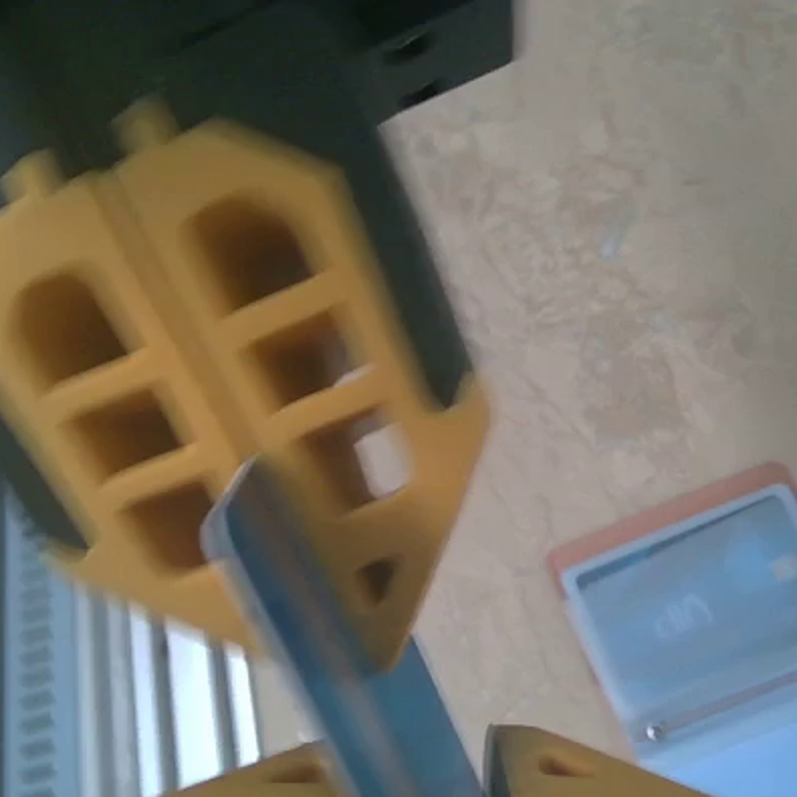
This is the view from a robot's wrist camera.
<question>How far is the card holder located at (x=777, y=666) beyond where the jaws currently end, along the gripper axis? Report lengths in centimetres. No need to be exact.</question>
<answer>about 16cm</answer>
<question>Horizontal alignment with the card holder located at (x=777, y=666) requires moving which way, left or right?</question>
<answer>right</answer>
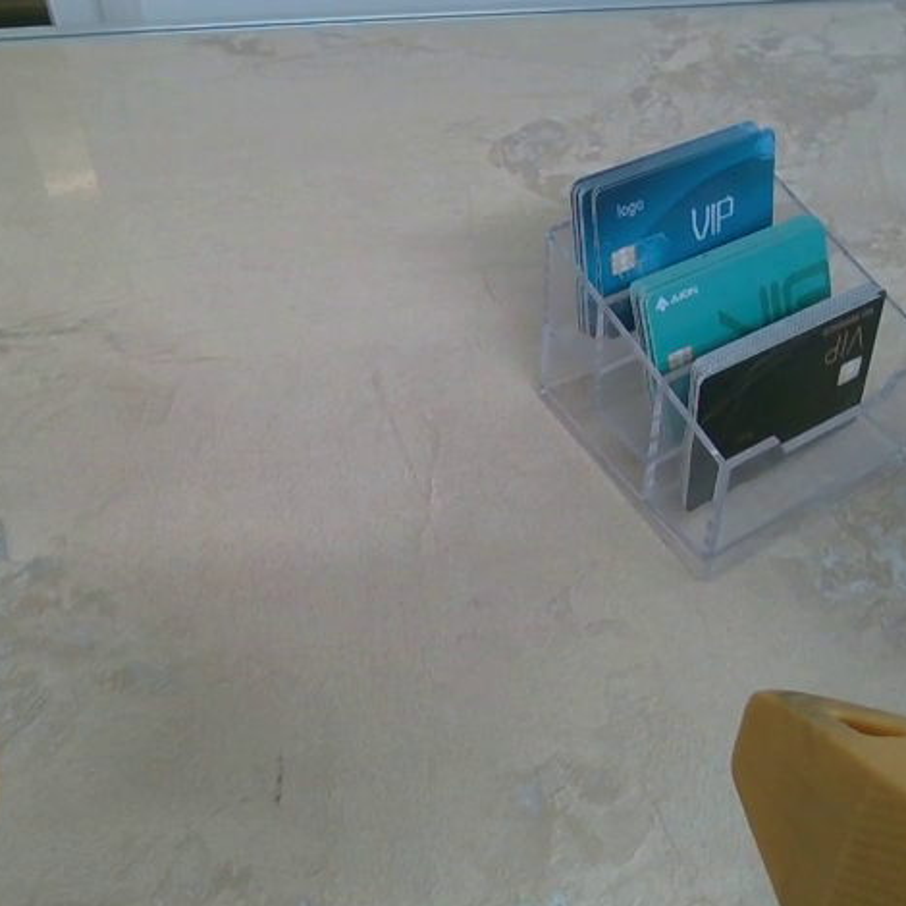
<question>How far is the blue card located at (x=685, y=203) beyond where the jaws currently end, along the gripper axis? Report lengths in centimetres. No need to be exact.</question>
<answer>about 22cm</answer>
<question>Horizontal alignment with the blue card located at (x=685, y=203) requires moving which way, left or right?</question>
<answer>right</answer>
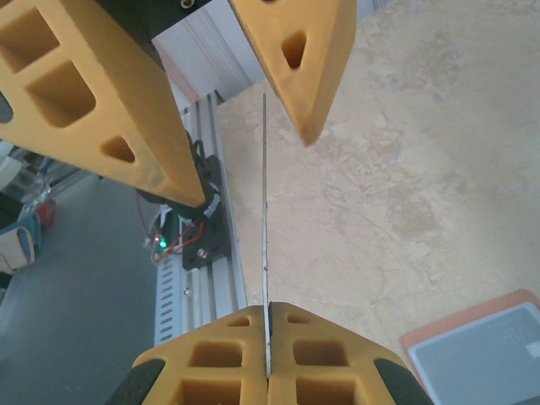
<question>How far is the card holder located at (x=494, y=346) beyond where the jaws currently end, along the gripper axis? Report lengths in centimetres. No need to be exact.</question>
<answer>about 10cm</answer>
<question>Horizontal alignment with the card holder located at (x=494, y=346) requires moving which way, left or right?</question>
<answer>right</answer>
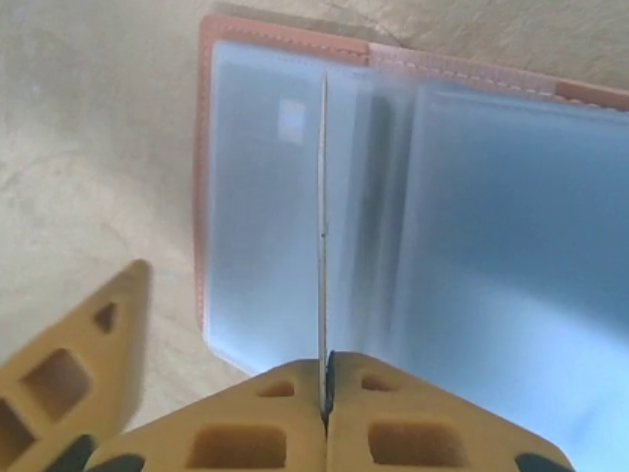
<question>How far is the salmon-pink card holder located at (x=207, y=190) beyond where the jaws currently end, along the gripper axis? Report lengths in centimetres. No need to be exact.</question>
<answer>about 9cm</answer>
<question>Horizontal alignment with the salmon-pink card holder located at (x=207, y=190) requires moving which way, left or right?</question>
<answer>left</answer>
